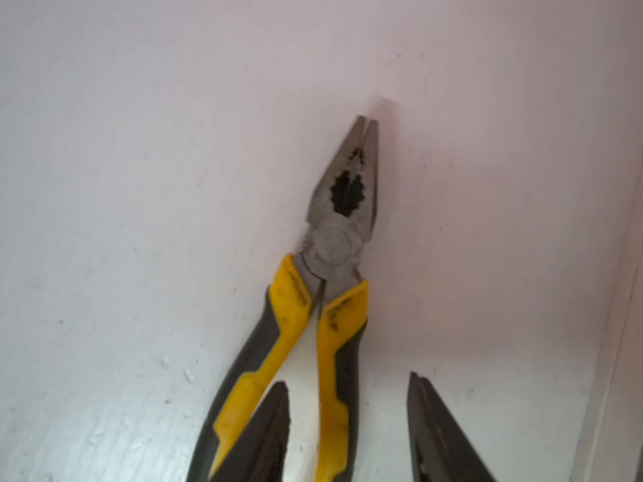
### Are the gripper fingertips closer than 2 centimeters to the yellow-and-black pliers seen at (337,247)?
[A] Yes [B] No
[B]

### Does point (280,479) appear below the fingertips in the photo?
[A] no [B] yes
[B]

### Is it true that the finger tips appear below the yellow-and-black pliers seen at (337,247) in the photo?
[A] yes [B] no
[A]

